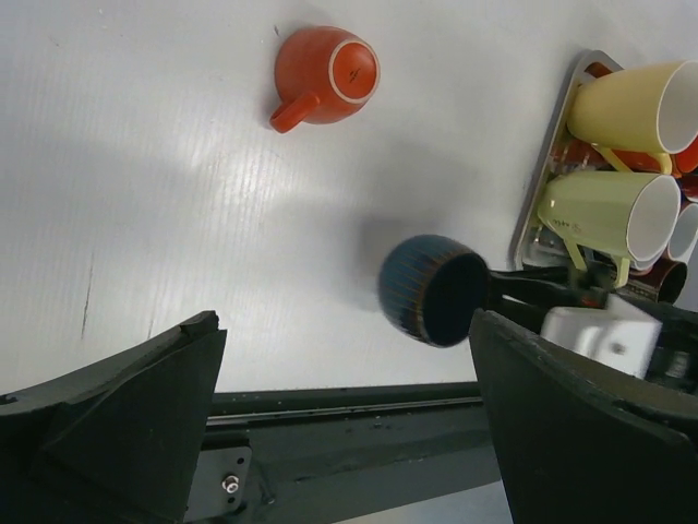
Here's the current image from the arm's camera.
true width of the small orange mug located at (325, 70)	7 cm
camera depth of the blue mug located at (432, 278)	30 cm
the small orange mug located at (325, 70) distance to camera	26 cm
